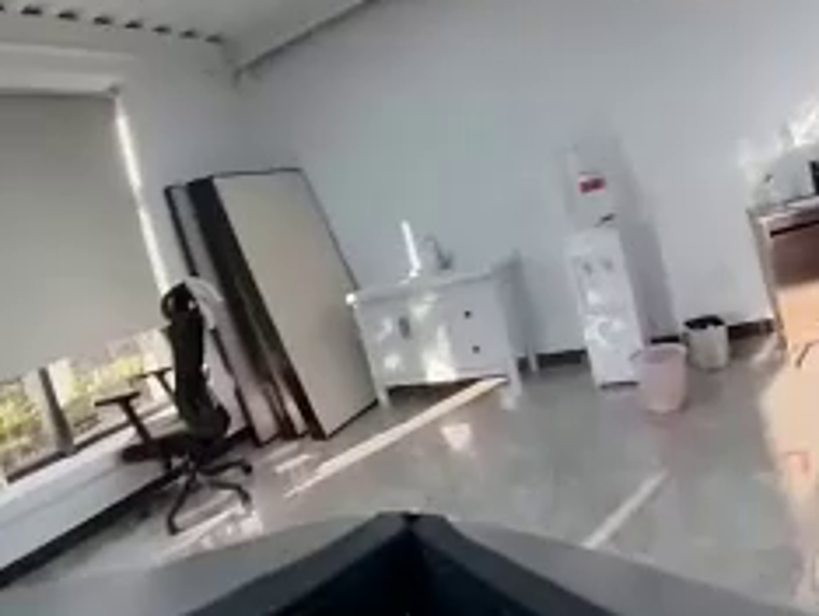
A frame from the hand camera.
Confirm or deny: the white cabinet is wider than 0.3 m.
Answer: yep
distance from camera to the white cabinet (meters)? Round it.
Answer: roughly 3.3 m
